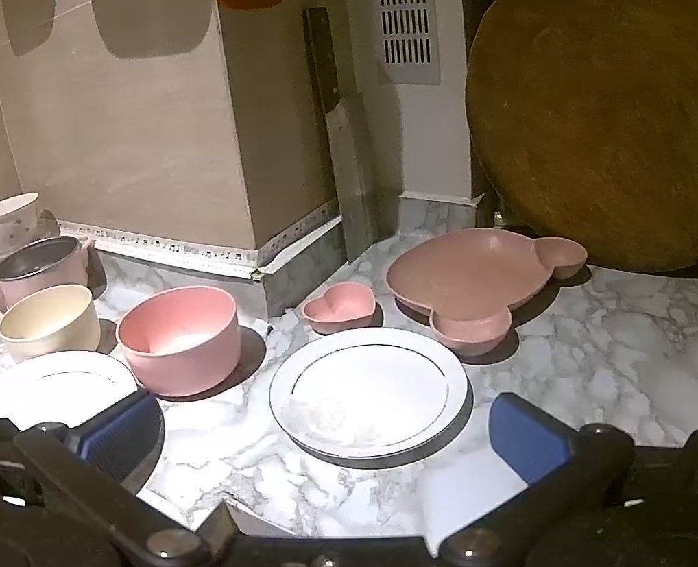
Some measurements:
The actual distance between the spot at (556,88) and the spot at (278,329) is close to 39 cm.
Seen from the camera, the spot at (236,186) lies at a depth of 47 cm.
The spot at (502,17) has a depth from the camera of 47 cm.
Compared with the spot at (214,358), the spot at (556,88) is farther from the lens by 7 cm.
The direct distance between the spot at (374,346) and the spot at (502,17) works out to 37 cm.
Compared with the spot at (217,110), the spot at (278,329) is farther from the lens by 7 cm.
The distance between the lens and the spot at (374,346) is 46 cm.
